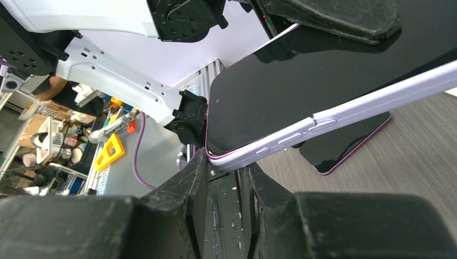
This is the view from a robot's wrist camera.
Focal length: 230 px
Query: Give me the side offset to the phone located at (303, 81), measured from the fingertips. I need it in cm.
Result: right by 3.8
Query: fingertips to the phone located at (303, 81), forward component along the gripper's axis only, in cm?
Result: 0.6
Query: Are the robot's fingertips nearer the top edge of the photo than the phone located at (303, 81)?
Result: no
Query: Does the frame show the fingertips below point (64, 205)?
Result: no
